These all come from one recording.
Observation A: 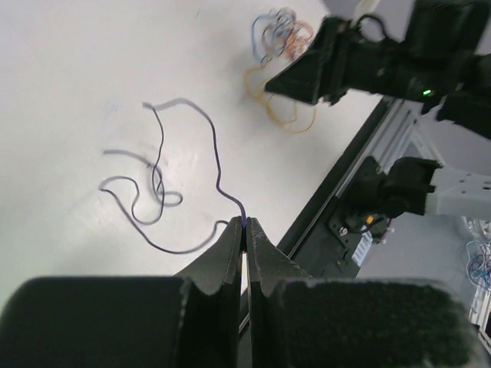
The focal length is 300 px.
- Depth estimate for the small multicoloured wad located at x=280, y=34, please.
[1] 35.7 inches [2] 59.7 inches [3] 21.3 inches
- 3
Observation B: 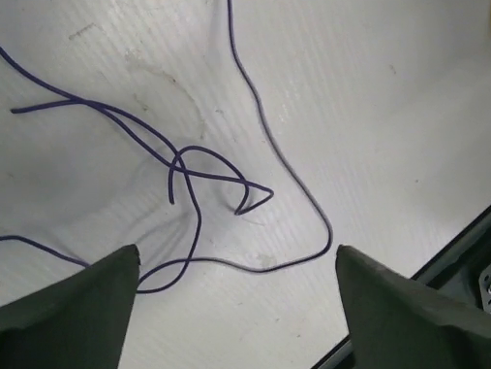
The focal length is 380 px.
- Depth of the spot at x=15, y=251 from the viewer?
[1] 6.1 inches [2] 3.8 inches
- 1
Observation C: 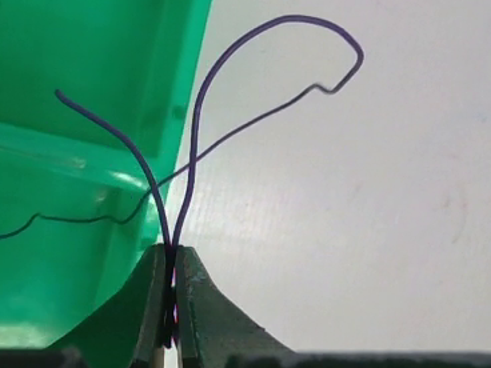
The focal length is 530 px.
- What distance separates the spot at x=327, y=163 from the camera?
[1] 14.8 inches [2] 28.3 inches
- 1
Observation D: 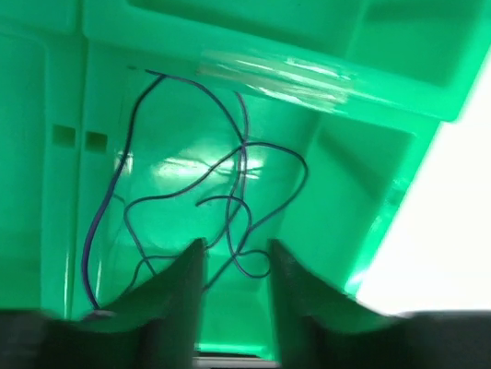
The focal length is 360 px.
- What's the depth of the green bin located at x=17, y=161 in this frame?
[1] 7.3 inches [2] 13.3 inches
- 1
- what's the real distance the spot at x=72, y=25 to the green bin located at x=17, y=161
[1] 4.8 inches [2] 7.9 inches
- 1
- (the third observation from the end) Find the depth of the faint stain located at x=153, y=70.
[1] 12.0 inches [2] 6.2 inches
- 2
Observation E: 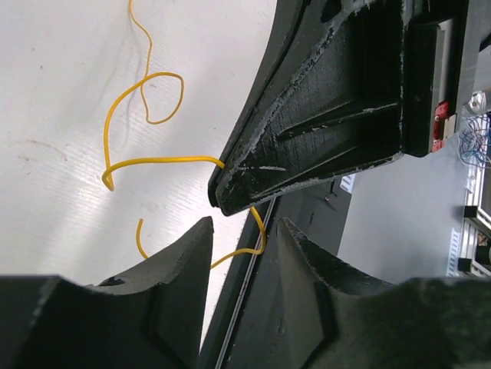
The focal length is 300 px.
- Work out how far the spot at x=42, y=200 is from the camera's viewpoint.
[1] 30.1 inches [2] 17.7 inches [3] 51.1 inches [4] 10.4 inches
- 4
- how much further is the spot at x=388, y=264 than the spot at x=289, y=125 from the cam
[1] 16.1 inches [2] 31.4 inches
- 1
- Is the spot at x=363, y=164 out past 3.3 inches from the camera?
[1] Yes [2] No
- 1
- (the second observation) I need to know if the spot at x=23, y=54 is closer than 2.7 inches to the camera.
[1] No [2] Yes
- 1
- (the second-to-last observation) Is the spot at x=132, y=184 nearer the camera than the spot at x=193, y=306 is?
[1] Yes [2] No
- 2
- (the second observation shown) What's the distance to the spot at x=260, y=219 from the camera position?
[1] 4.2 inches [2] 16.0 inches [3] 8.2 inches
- 3
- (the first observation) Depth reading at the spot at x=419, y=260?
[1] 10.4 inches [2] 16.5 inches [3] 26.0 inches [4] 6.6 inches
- 3
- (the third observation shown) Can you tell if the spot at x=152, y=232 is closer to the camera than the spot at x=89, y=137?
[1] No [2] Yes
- 2
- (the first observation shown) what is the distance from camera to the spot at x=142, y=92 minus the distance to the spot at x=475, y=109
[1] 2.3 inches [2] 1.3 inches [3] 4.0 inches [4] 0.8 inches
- 3
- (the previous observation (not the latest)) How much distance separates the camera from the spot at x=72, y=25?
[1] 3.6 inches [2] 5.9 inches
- 1
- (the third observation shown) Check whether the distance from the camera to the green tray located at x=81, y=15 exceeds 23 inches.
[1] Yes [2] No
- 2
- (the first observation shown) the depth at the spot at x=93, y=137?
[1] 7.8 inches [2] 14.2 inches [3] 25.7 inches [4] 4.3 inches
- 2
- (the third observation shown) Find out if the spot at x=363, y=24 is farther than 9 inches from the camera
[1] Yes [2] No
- 1
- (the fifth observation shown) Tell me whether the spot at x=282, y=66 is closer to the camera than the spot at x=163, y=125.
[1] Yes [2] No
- 1
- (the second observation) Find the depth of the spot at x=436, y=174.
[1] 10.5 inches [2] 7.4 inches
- 1
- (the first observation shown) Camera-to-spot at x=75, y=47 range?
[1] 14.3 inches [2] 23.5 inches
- 1
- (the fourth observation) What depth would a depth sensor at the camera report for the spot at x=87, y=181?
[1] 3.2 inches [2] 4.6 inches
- 2
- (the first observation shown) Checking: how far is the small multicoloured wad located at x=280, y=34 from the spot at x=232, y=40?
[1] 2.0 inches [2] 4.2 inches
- 2
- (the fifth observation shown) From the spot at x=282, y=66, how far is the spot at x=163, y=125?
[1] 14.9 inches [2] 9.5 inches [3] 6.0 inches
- 2
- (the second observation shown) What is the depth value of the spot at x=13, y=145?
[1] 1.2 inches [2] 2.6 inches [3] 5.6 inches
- 3
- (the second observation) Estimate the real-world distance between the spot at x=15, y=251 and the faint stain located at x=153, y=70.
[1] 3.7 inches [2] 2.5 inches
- 1
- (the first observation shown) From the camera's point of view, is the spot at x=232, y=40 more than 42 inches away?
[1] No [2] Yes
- 1
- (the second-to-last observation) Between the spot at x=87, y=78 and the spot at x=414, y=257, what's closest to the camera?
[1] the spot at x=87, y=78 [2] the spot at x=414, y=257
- 1
